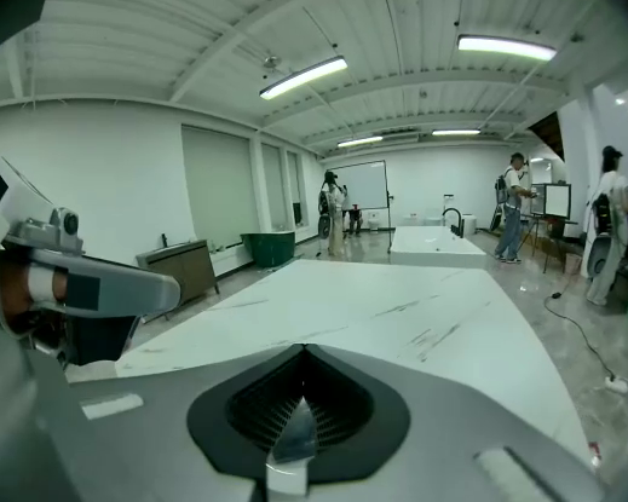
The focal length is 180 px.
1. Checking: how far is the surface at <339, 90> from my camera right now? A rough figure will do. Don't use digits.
eight feet
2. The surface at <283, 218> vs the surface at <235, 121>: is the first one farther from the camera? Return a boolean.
true
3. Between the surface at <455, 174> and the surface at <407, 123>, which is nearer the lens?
the surface at <407, 123>
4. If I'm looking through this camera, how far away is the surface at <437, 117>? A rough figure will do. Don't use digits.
ten feet
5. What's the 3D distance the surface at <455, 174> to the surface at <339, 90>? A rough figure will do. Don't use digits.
thirteen feet
